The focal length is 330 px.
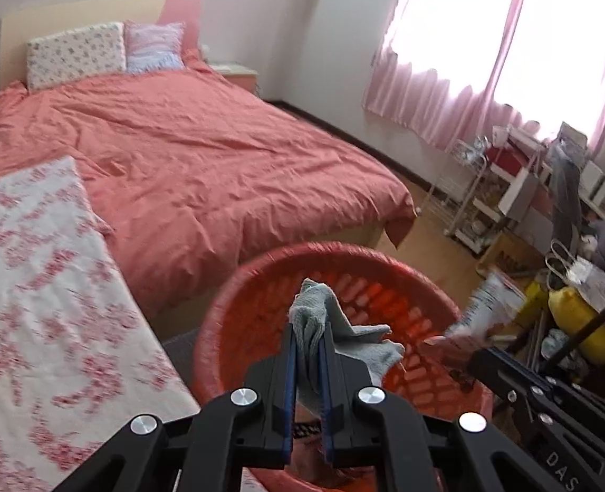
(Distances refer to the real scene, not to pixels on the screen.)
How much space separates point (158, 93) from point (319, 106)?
1733 mm

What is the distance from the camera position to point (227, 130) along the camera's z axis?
1.21 m

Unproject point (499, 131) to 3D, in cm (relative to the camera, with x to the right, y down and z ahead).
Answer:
(107.9, -63.5, 147.4)

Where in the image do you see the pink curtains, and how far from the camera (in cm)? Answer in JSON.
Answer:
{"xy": [511, 51], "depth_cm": 150.1}

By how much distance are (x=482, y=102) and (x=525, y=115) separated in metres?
0.30

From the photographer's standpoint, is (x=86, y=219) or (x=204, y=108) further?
(x=204, y=108)

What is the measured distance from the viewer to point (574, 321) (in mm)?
635

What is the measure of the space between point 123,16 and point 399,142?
226.8cm

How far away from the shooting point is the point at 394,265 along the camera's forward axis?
0.36 m

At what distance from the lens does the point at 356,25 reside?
2.28 m

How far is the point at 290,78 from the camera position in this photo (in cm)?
293.1

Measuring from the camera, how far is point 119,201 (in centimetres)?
70.2

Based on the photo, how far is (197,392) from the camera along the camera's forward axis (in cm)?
20.9

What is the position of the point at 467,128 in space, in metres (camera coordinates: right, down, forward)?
(1.117, -0.805, 1.912)

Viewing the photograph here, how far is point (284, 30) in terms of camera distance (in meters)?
2.59

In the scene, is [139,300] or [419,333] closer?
[419,333]

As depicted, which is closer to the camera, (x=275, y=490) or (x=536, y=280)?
(x=275, y=490)

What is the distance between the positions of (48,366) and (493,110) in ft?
7.73
